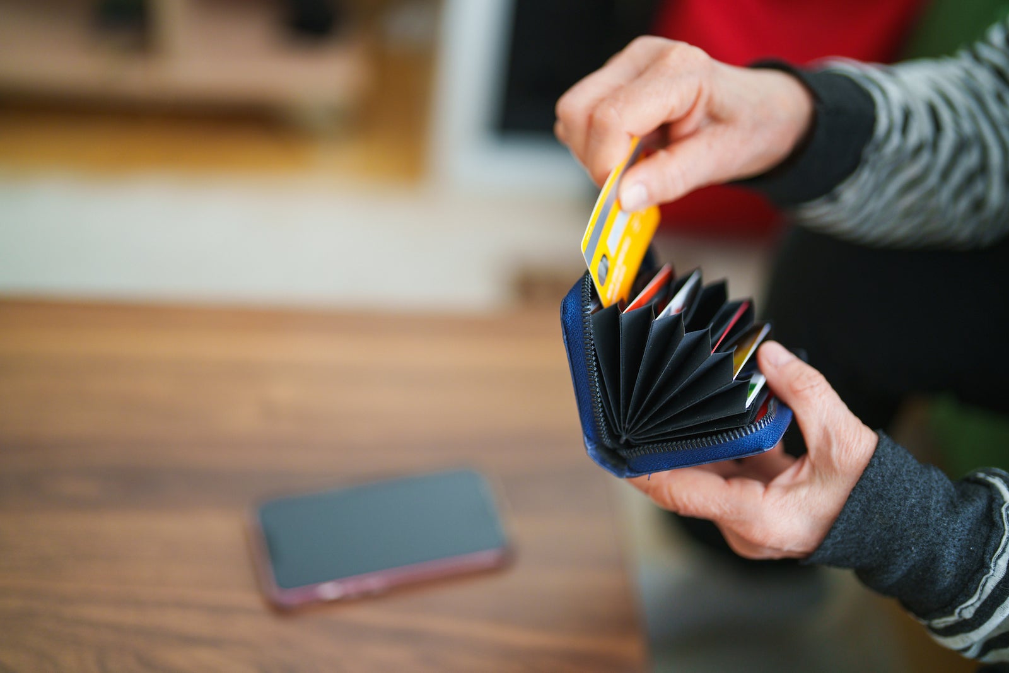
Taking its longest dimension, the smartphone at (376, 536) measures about 14.0 cm.
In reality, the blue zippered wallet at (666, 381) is 10.6 cm wide.
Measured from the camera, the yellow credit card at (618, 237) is 55.3 cm away.
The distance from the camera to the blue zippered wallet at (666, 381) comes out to 53.0 cm.
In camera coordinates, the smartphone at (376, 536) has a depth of 68.3 cm.
